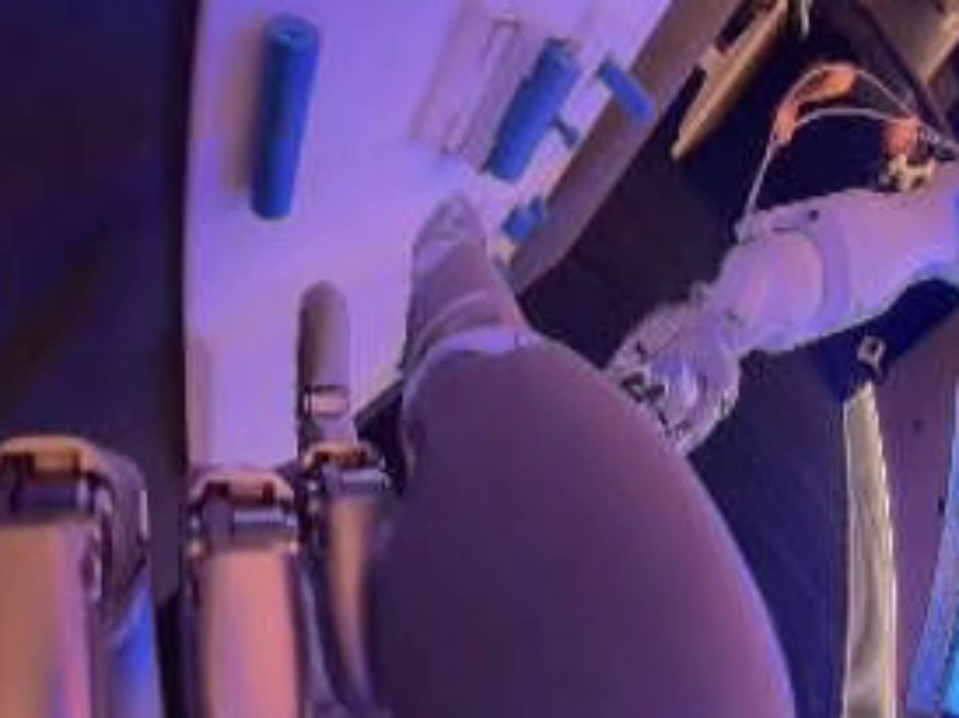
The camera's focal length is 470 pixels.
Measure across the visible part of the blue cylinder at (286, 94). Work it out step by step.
Physical size ≈ 4.8 cm
Edges: (275, 219), (293, 17)
Size in pixels = √((293 - 275)² + (219 - 17)²) = 203 px
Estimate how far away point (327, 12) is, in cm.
11.5
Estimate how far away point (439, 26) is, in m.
0.153
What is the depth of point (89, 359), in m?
0.135
